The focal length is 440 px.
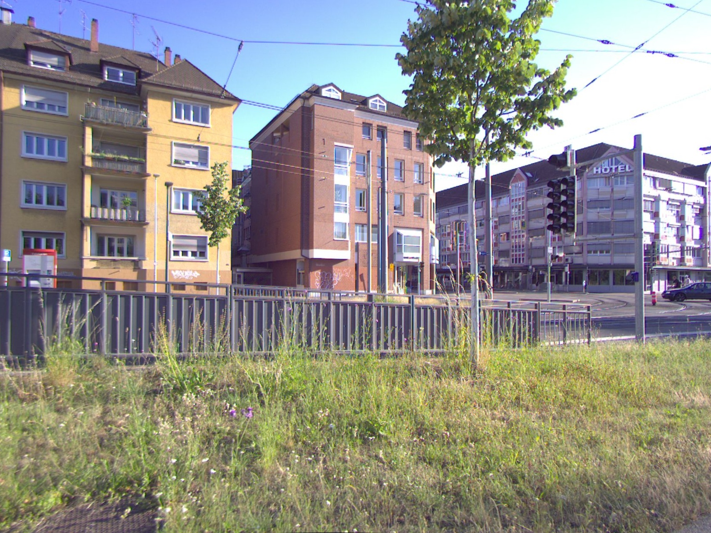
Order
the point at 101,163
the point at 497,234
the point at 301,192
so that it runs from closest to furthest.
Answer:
the point at 101,163 < the point at 301,192 < the point at 497,234

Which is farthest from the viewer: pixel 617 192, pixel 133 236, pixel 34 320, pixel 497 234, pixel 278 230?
pixel 497 234

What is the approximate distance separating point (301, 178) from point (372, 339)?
3365 cm

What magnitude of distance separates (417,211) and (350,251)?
9393 mm

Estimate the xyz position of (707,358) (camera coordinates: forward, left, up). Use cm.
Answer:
(748, -577, -145)

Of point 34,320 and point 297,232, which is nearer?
point 34,320

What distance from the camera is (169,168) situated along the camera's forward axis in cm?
3160

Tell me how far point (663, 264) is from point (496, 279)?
24.1 m

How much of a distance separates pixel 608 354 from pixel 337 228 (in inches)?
1296

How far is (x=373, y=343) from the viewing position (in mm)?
6408

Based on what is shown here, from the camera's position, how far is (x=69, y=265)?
3032 centimetres

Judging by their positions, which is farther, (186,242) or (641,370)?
(186,242)

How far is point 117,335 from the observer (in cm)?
481

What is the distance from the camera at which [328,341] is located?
6.09m

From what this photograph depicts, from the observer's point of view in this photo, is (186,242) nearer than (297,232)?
Yes

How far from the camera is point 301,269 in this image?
4623 cm

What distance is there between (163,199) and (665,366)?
3144cm

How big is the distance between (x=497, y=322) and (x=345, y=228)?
107 feet

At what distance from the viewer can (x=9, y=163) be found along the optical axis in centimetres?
2876

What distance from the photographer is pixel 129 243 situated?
1478 inches

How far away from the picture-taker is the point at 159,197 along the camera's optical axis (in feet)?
102

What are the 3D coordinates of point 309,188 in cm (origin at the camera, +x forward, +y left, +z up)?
(3834, 411, 661)

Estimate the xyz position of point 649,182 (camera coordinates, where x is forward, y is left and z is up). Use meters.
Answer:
(64.37, -41.64, 11.40)
